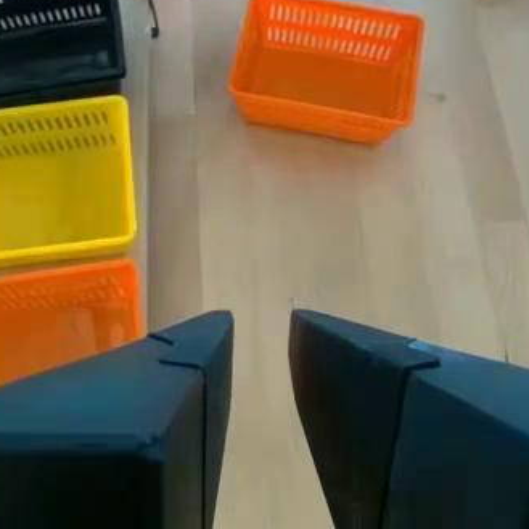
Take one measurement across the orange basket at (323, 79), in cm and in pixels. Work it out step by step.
True size ~ 12.0 cm
Opposite edges: (315, 132), (339, 4)
Size in pixels = sqrt((339 - 315)**2 + (132 - 4)**2) = 130 px
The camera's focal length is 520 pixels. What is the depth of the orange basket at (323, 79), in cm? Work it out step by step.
Distance = focal length * true size / size in pixels = 520 * 12.0 / 130 = 48.0 cm
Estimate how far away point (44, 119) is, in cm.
39.5
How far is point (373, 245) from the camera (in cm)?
44.7
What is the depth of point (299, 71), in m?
0.506
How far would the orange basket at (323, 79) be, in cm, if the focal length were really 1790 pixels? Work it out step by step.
Distance = focal length * true size / size in pixels = 1790 * 12.0 / 130 = 165.2 cm
